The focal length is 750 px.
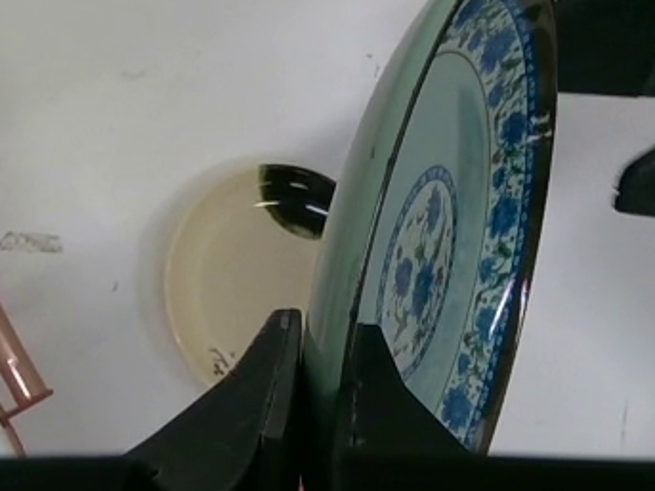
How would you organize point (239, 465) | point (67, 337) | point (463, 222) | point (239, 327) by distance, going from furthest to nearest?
point (239, 327) > point (67, 337) > point (463, 222) > point (239, 465)

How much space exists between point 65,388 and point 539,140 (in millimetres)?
288

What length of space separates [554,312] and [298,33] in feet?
0.91

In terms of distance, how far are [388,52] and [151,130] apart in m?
0.19

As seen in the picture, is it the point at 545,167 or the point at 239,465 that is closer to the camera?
the point at 239,465

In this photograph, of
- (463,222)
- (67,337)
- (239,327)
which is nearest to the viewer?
(463,222)

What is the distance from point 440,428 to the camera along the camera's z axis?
89mm

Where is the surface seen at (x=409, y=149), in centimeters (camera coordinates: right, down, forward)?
(1.7, -2.0, 15.7)

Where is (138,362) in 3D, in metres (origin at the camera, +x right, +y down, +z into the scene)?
(-0.104, 0.064, 0.417)

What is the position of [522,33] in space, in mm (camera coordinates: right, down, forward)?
(49, -53, 187)

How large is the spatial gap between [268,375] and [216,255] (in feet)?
1.12

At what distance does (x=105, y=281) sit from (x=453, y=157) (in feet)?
0.92

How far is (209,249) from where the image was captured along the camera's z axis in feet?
1.46

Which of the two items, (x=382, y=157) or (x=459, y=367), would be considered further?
(x=459, y=367)

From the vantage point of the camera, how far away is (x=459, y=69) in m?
0.17

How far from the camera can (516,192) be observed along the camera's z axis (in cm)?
22.3

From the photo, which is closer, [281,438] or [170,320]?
[281,438]

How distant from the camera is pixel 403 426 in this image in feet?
0.29

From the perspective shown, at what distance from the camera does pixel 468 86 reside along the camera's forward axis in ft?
0.59

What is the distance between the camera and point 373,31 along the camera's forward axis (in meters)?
0.53

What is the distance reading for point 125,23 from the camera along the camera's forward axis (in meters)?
0.45

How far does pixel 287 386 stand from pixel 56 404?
1.072 ft

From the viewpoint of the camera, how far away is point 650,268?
0.62m
